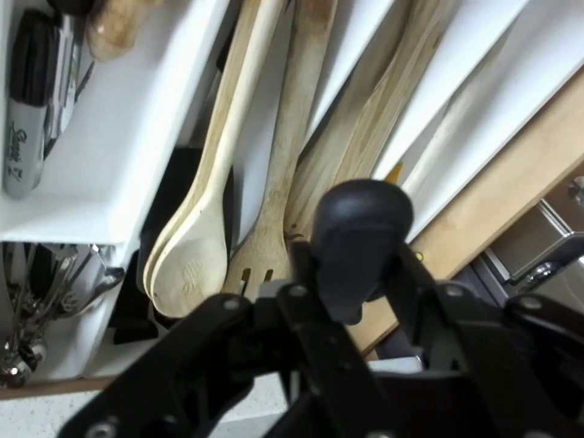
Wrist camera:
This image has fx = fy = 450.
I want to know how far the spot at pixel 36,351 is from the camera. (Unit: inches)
Roughly 16 in.
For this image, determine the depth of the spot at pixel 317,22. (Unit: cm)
Close to 26 cm.
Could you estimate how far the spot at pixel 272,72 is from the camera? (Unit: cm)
Around 29 cm.
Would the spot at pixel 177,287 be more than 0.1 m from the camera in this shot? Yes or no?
Yes.
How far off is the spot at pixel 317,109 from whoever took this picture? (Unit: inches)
It's about 12 in away.
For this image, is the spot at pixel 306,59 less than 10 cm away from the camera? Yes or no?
No.
